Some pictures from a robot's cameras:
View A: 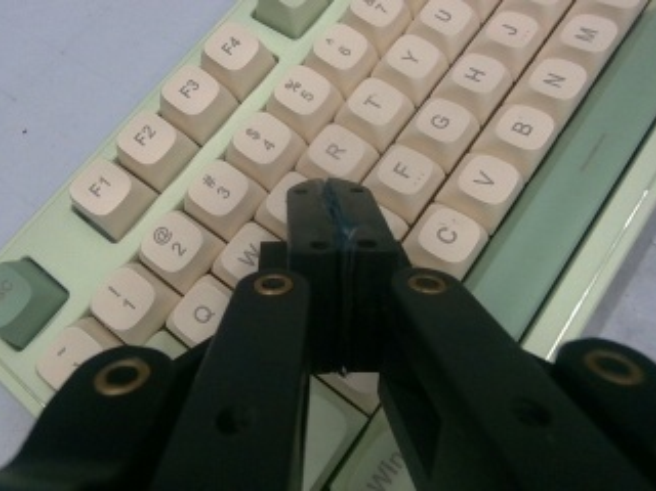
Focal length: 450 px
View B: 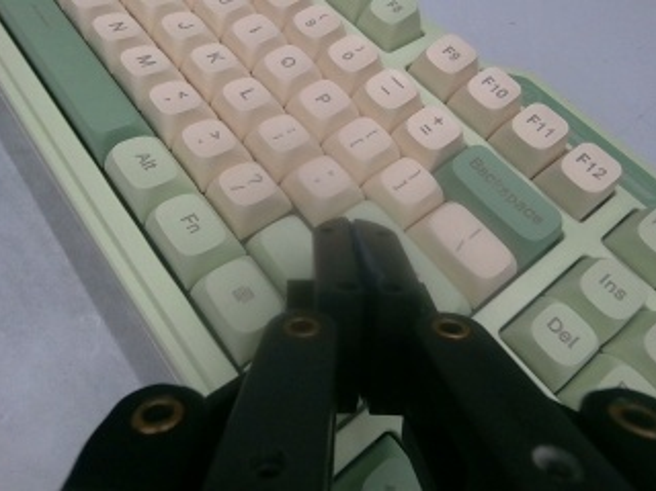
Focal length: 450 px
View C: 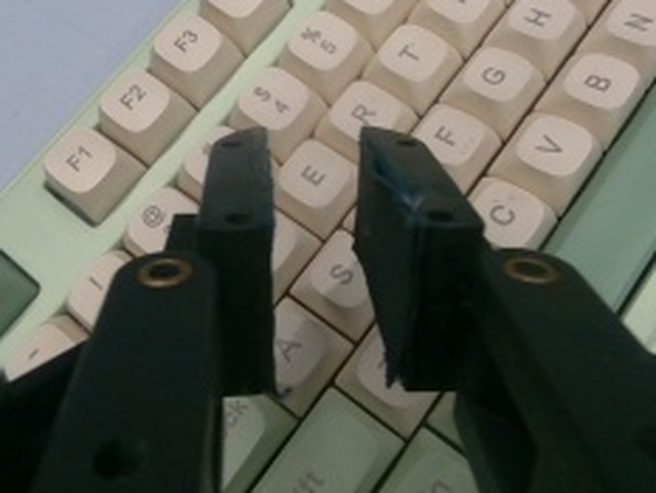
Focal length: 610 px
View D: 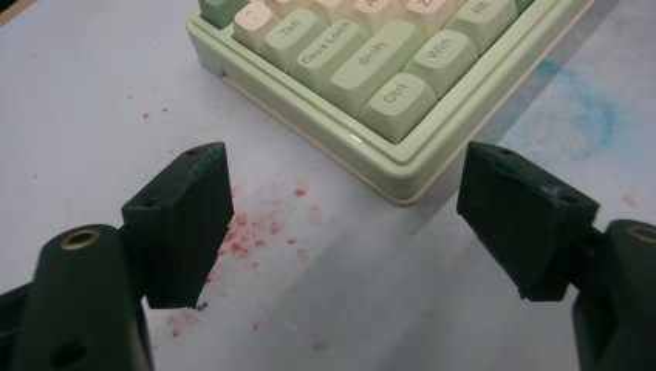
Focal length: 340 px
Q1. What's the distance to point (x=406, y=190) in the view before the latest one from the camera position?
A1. Approx. 0.089 metres

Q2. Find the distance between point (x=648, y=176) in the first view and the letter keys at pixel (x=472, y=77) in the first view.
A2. Approx. 0.054 metres

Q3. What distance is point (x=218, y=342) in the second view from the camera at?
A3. Approx. 0.106 metres

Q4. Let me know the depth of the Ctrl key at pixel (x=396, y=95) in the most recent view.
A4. Approx. 0.111 metres

